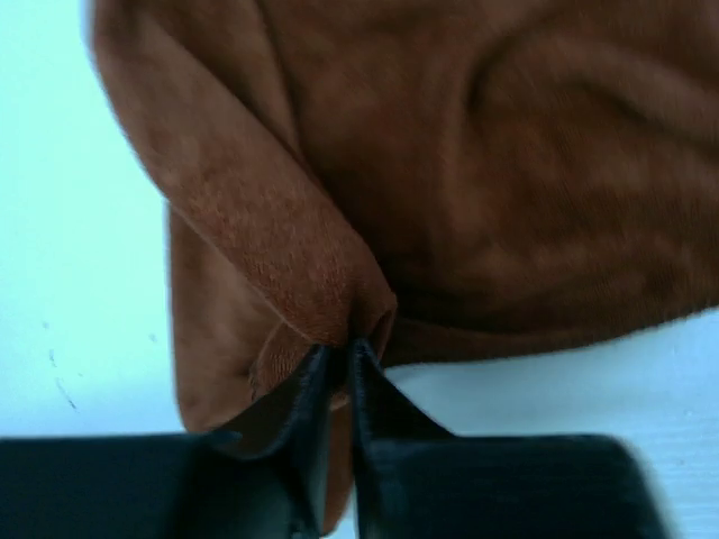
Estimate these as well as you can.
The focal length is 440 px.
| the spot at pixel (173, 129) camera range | 15cm |
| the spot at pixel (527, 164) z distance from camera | 16cm |
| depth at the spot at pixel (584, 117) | 14cm |
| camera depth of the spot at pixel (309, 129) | 18cm |
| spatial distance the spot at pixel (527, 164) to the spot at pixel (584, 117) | 2cm |
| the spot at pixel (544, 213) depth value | 16cm |
